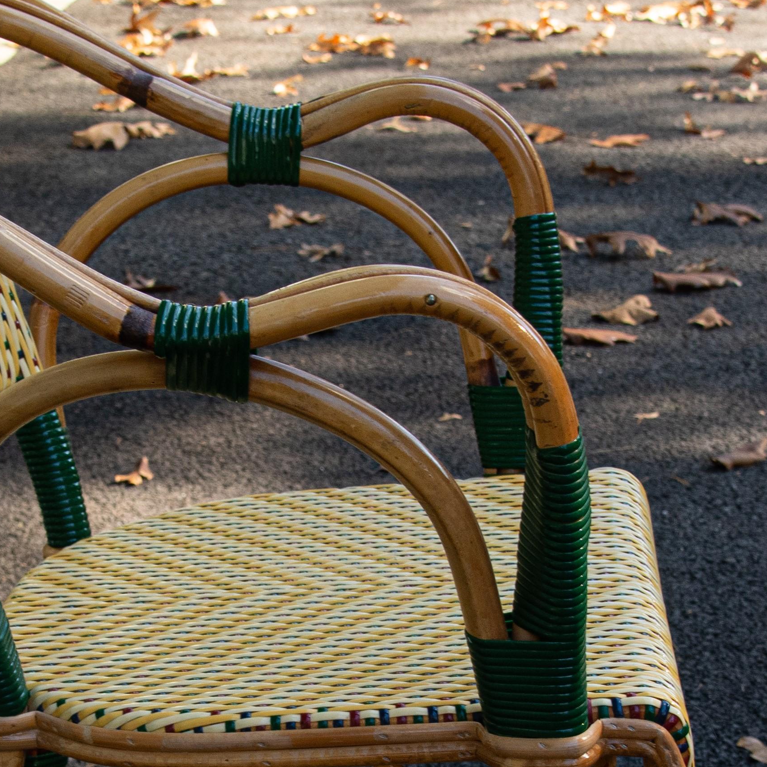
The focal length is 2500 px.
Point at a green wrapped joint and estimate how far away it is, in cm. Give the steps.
Position in the image: (542, 607)
Opposite edges: (526, 738), (571, 441)
Span in pixels = √((571 − 526)² + (738 − 441)²) = 300 px
True span ≈ 16.1 cm
Distance from the camera = focal length × true span / span in pixels = 2500 × 16.1 / 300 = 134.2 cm
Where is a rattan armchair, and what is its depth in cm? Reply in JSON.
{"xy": [214, 660], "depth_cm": 149.3}
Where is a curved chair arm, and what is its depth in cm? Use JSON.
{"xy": [264, 390], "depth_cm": 127.3}
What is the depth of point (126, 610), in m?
1.583
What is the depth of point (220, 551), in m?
1.677
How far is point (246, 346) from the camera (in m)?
1.253
